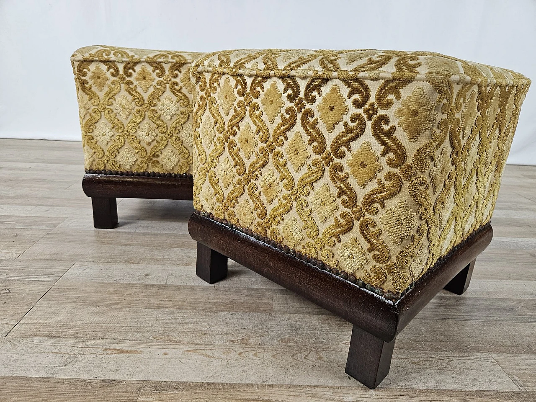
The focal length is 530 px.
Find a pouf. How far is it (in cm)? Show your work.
Location: (349, 178)
Edges: (194, 162), (497, 194)
Size in pixels = √((497 − 194)² + (194 − 162)²) = 305 px
Physical size ≈ 49.4 cm
Distance = focal length × physical size ÷ size in pixels = 530 × 49.4 ÷ 305 = 85.8 cm
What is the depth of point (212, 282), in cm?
116.6
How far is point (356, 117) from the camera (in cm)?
78.2
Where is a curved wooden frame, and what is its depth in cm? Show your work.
Location: (338, 290)
Edges: (199, 256), (460, 292)
Size in pixels = √((460 − 199)² + (292 − 256)²) = 263 px
Physical size ≈ 45.5 cm
Distance = focal length × physical size ÷ size in pixels = 530 × 45.5 ÷ 263 = 91.7 cm
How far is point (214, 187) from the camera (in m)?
1.062
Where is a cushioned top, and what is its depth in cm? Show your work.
Location: (356, 65)
Edges: (197, 59), (527, 81)
Size in pixels = √((527 − 197)² + (81 − 59)²) = 331 px
Physical size ≈ 50.1 cm
Distance = focal length × physical size ÷ size in pixels = 530 × 50.1 ÷ 331 = 80.2 cm
